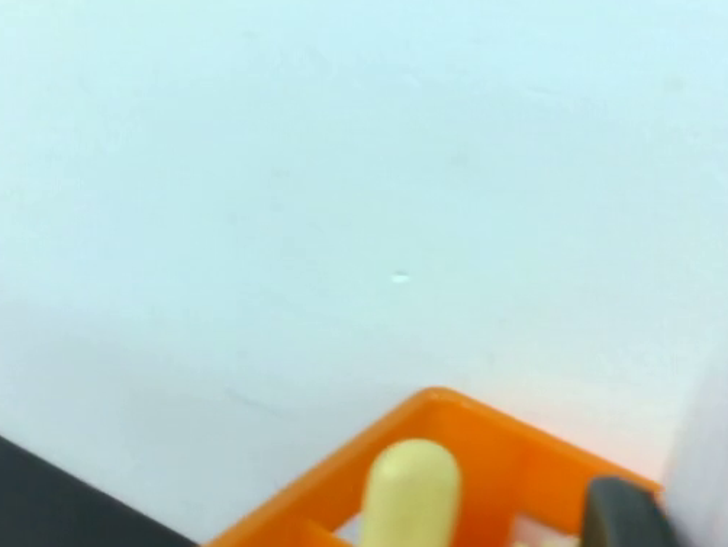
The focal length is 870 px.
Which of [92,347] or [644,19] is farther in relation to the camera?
[92,347]

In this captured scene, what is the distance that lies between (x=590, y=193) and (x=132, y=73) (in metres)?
0.200

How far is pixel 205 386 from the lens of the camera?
0.413 m

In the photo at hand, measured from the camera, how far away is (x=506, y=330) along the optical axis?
34.1cm

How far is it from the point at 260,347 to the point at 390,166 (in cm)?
10.8

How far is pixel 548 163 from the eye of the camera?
315mm

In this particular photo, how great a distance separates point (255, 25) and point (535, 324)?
0.524ft

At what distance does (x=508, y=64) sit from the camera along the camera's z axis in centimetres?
31.1

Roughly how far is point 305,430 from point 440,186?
0.439 ft

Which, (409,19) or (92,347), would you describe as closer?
(409,19)

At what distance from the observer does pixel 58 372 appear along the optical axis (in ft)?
1.476

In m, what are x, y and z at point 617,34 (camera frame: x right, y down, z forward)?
(0.083, -0.079, 0.294)

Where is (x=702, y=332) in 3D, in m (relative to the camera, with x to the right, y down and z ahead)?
(0.119, 0.021, 0.313)

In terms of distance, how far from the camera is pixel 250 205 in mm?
372

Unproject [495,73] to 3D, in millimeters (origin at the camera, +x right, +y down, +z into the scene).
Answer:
(46, -71, 313)

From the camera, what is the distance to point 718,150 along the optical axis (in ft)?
0.958

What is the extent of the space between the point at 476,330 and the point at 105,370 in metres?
0.199

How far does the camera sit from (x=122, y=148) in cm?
39.1

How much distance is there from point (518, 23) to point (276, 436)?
0.211m

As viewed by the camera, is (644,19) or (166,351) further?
(166,351)

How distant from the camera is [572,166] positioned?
0.312 metres
